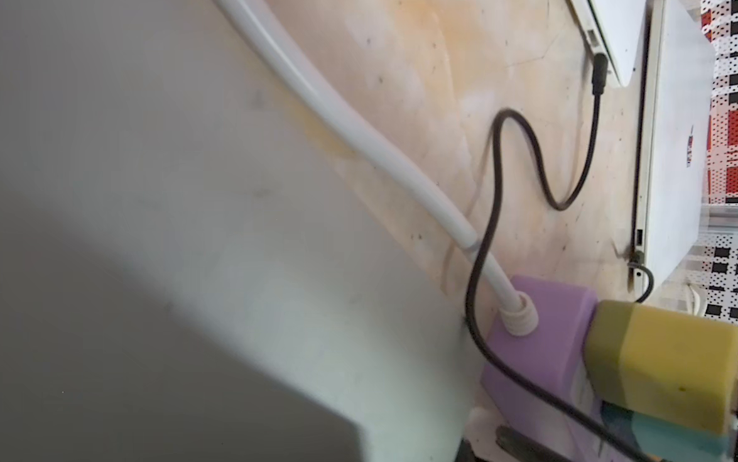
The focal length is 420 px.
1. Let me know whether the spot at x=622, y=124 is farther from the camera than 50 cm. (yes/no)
no
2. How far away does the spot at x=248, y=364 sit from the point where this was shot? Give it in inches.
Close to 2.9 in.
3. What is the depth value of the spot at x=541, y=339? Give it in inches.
Somewhere near 6.2 in.
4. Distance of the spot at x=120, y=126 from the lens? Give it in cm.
The depth is 5.7 cm.
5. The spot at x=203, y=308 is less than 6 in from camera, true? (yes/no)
yes
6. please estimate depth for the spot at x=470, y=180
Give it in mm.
Around 150 mm.
